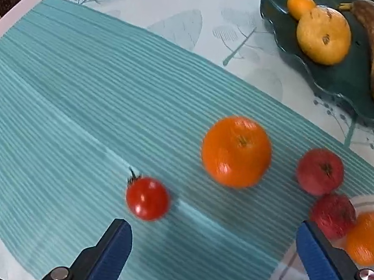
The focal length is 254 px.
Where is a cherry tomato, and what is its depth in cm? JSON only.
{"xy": [147, 198], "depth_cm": 14.7}
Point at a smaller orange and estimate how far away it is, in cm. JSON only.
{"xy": [371, 237], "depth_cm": 14.0}
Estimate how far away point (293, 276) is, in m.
0.157
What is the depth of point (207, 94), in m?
0.199
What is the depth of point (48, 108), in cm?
18.4
